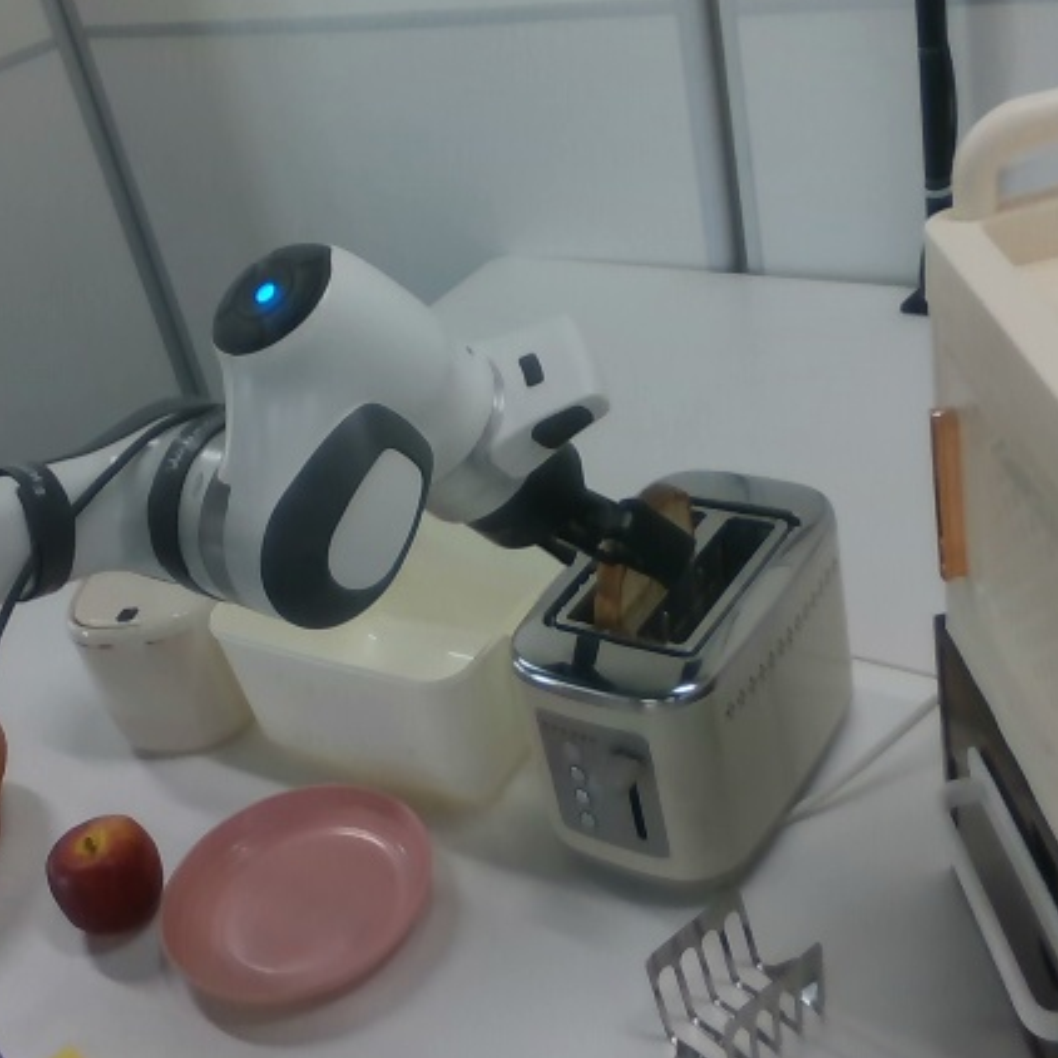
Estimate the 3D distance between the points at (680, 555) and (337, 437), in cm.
25.9
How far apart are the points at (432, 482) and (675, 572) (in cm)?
17.3
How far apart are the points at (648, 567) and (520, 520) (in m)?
0.10
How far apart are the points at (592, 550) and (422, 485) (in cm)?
18.1
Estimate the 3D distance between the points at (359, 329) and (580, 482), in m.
0.20
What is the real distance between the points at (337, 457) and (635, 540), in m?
0.21
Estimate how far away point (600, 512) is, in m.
0.87
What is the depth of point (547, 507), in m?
0.85
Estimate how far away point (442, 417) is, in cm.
76.5
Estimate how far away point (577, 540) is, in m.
0.89
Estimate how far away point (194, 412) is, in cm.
79.1
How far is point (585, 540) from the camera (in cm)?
89.5
